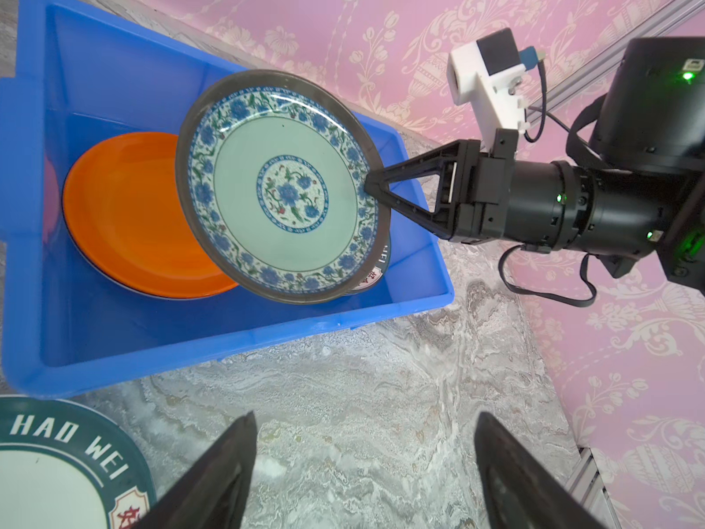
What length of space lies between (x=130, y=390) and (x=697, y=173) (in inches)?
15.74

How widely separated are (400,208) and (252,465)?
18.3 cm

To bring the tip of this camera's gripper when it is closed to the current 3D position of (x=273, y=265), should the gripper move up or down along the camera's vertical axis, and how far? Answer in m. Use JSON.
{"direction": "up", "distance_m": 0.049}

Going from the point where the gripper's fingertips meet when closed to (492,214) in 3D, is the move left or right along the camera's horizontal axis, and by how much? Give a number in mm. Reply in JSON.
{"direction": "right", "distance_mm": 84}

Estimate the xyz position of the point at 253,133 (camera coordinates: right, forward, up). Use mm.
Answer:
(-67, 205, 83)

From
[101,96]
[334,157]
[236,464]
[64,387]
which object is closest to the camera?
[236,464]

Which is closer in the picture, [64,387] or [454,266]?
[64,387]

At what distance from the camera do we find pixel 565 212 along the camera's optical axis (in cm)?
18.9

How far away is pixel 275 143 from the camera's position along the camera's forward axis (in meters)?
0.214

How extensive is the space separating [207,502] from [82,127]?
0.331 m

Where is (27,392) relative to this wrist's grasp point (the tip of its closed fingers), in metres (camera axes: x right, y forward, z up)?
(-0.146, 0.043, -0.003)

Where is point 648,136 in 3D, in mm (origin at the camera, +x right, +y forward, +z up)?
(169, 160, 68)

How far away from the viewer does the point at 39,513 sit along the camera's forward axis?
0.187 m

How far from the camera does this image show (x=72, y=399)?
0.214 meters

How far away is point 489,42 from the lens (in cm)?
21.0

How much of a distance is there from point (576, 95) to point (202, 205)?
84.6cm

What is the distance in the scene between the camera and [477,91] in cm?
22.0

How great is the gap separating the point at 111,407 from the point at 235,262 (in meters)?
0.147

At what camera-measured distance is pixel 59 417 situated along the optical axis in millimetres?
197

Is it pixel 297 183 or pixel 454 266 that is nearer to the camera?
pixel 297 183

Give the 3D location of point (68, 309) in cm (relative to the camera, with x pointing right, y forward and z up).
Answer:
(-20.2, 22.2, -3.0)

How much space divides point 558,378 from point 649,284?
0.269 m

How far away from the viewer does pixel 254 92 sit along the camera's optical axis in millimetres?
200

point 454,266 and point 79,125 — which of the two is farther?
point 454,266

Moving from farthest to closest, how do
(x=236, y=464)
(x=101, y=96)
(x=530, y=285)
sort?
(x=530, y=285) → (x=101, y=96) → (x=236, y=464)

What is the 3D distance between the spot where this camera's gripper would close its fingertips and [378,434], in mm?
284

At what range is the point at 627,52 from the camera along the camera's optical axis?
16.3cm
